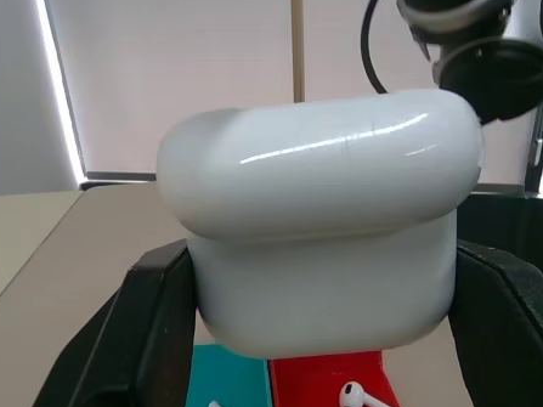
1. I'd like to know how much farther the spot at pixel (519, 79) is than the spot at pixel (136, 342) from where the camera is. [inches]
9 inches farther.
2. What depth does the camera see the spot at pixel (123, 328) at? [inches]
It's roughly 3 inches from the lens.
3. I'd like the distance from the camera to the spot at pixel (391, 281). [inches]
Close to 3 inches.
